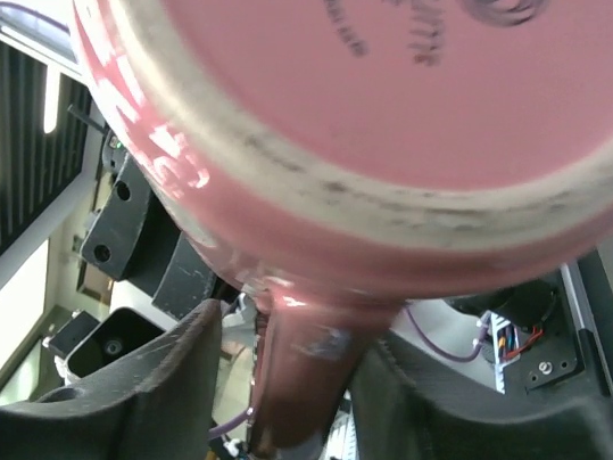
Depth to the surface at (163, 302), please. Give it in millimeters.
~185 mm

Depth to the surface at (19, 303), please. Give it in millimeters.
~3545 mm

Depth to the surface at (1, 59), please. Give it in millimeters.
~2337 mm

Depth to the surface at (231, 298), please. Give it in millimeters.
~197 mm

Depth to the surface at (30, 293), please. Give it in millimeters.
~3621 mm

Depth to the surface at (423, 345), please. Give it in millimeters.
~709 mm

